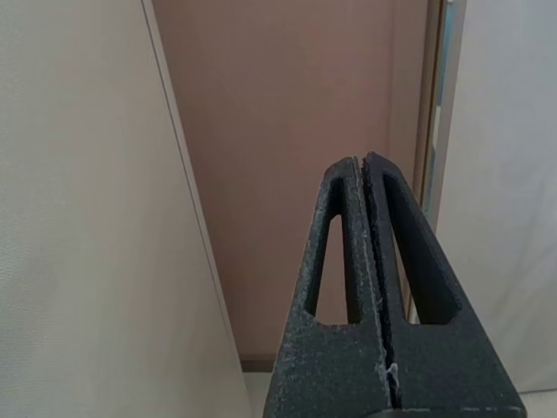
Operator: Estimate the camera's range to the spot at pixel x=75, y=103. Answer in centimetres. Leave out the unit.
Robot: 33.1
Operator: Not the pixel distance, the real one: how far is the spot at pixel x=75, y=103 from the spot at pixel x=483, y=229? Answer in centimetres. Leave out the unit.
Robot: 50.4
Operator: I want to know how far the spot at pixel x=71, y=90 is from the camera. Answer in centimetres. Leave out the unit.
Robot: 32.5
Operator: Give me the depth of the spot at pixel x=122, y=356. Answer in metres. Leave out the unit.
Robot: 0.390
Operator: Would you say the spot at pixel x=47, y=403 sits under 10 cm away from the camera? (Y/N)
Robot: N.
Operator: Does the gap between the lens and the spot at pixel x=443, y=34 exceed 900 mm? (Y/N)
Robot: N.
